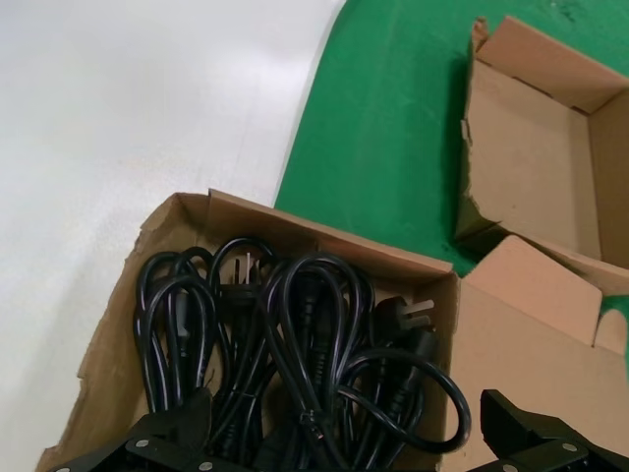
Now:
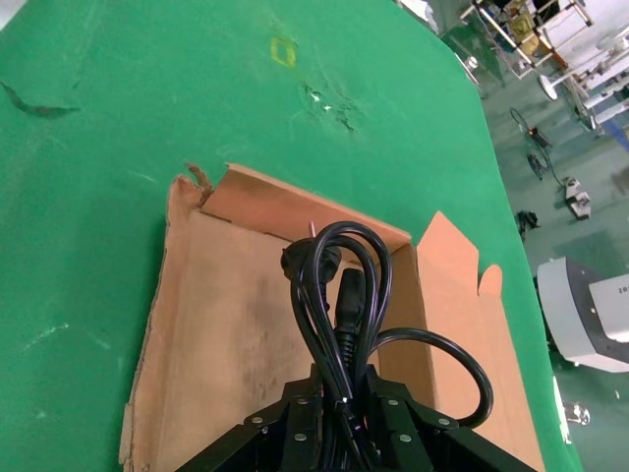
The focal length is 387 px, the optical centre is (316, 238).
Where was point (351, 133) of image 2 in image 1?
[573, 23]
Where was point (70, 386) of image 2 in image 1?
[419, 127]
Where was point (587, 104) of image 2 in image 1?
out of view
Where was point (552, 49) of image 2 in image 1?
out of view
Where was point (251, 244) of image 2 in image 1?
[503, 82]
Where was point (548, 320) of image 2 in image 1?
out of view
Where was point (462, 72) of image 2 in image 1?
out of view
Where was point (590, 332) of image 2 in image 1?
out of view
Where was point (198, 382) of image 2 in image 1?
[478, 145]
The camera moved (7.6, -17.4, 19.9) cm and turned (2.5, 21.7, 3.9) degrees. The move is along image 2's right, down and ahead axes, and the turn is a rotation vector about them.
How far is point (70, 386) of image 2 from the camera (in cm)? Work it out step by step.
Same point in image 1: (419, 127)
Lens distortion: small
Corrected for the turn = (419, 127) rotated by (-2.5, -21.7, -3.9) degrees = (263, 146)
Shift in y = 146 − 386 = -240 px
Pixels from centre = 146 − 238 = -92 px
Depth = (focal length × move down − pixels from centre × move ahead) ÷ shift = (387 × (-17.4) − (-92) × 19.9) ÷ (-240) = (-6733.8 − (-1830.8)) ÷ (-240) = -4903 ÷ (-240) = 20.4 cm
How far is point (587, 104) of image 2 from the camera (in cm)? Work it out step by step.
Same point in image 1: out of view, so can't triangulate
Depth ≈ 515.4 cm
